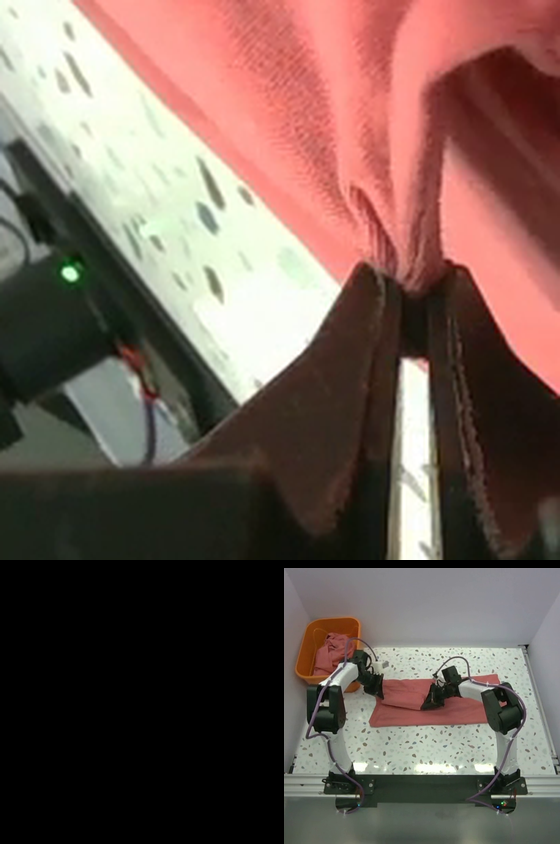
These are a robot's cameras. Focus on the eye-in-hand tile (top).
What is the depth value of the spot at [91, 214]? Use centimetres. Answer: 55.2 cm.
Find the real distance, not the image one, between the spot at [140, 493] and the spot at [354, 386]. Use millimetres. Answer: 65 mm.
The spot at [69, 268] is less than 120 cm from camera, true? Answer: Yep.
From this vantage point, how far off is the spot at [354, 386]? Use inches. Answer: 3.9 in.
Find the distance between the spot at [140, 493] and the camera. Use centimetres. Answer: 3.5 cm.
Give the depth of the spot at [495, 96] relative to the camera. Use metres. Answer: 0.126 m.
